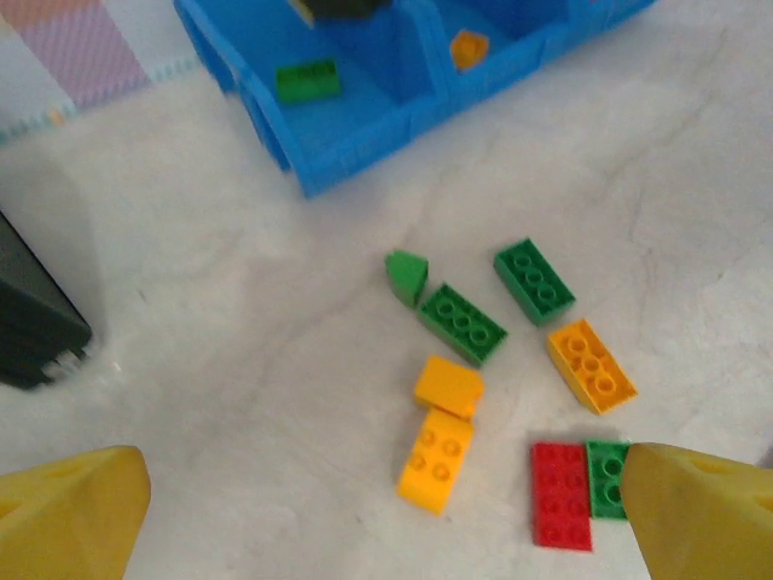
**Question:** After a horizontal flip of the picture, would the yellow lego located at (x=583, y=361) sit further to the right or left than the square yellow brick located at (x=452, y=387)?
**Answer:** left

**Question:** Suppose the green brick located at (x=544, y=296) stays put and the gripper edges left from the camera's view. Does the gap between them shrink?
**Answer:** no

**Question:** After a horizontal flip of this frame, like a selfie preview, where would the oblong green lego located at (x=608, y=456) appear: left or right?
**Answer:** left

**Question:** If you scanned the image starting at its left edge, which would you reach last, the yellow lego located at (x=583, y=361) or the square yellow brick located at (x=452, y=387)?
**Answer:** the yellow lego

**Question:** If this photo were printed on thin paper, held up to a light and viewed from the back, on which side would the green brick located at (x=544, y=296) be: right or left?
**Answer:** left

